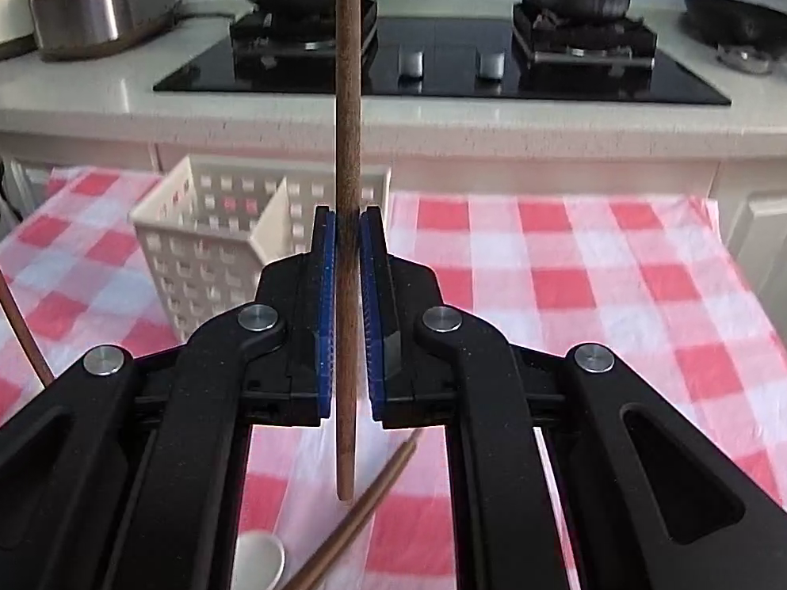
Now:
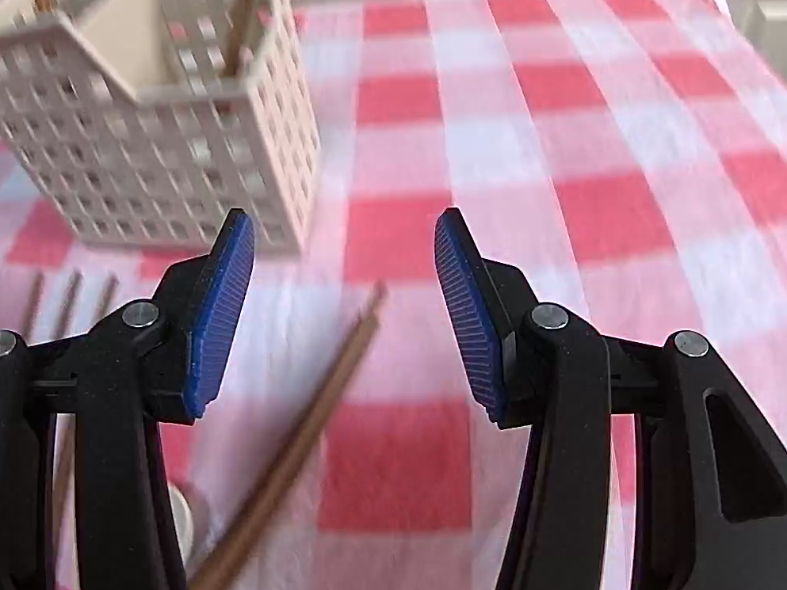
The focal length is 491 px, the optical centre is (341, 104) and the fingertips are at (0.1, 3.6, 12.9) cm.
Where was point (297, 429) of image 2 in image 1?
[356, 508]
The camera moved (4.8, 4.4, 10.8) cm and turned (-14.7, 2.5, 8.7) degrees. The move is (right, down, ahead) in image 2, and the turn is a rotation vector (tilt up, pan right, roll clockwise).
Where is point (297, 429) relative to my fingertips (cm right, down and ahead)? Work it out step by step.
In image 1: (356, 508)
Lens distortion: too large to triangulate
Depth ≈ 16.5 cm
Right of the camera ≈ -1.8 cm
Down from the camera ≈ 13.1 cm
From the fingertips = (right, down, depth) − fingertips = (-1.8, 13.1, 16.5) − (0.1, 3.6, 12.9) = (-1.9, 9.5, 3.6) cm
Is that point where the fingertips would close? no
